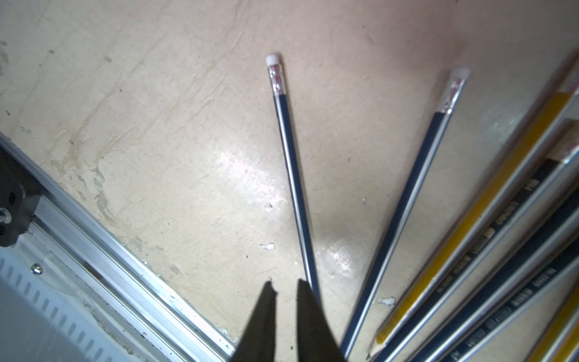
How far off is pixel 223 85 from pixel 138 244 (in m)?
0.131

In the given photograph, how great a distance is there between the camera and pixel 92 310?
0.586 feet

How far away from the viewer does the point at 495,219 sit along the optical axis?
0.105 m

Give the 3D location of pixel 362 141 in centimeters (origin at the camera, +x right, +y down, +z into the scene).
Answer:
(4.3, -1.9, 11.2)

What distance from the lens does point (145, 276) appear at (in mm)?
165

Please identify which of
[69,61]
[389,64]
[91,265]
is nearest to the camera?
[389,64]

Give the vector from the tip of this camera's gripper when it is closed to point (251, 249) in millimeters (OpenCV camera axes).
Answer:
(-24, -6, 44)

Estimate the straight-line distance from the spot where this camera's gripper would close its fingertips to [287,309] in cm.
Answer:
5.9

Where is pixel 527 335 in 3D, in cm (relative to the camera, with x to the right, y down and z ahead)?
(13.8, 8.3, 11.6)

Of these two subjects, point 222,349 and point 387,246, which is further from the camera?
point 222,349

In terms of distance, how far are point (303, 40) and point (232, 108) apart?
5.3 centimetres

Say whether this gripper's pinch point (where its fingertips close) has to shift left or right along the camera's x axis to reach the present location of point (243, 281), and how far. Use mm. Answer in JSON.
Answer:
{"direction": "left", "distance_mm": 31}

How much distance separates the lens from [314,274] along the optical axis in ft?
0.434

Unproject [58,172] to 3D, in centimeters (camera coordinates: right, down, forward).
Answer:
(-17.8, -0.5, 16.0)

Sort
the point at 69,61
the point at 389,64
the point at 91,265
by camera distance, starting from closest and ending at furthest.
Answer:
1. the point at 389,64
2. the point at 69,61
3. the point at 91,265

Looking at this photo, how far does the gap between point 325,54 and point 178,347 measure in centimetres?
23.4

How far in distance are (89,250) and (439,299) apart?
10.24 inches

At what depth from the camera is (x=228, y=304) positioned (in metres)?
0.153

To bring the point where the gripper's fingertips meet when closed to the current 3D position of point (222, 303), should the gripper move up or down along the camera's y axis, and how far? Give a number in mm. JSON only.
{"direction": "down", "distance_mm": 37}

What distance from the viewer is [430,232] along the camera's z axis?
11.5 cm

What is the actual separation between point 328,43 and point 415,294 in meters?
0.141

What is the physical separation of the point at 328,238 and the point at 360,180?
0.039 m

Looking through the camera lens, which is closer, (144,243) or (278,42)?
(278,42)

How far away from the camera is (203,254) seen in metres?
0.148

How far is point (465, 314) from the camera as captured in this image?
0.118 m

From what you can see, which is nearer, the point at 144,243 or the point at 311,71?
the point at 311,71

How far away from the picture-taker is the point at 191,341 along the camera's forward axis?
169 mm
